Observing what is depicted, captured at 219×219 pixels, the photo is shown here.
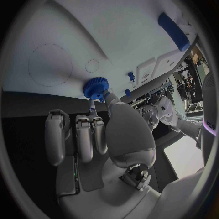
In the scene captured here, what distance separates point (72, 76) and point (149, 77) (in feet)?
0.802

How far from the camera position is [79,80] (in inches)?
3.93

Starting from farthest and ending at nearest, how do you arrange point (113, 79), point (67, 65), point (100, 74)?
point (113, 79) > point (100, 74) > point (67, 65)

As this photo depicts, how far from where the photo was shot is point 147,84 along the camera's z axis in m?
0.296

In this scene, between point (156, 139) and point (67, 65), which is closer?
point (67, 65)

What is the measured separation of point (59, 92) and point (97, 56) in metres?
0.092

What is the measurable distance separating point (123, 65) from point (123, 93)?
7.06 inches

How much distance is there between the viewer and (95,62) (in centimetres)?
8.1

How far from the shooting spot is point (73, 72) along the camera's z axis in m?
0.078

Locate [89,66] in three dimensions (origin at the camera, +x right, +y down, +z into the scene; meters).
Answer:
(-0.029, -0.053, 0.083)

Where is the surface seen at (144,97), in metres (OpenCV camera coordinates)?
(1.003, -0.257, 1.512)

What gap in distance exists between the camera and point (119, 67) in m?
0.109

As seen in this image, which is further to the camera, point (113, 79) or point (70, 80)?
point (113, 79)

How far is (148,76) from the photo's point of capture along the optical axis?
0.174 metres

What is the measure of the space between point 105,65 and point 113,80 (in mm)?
55

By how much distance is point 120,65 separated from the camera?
107 mm

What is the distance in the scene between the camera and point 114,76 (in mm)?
133
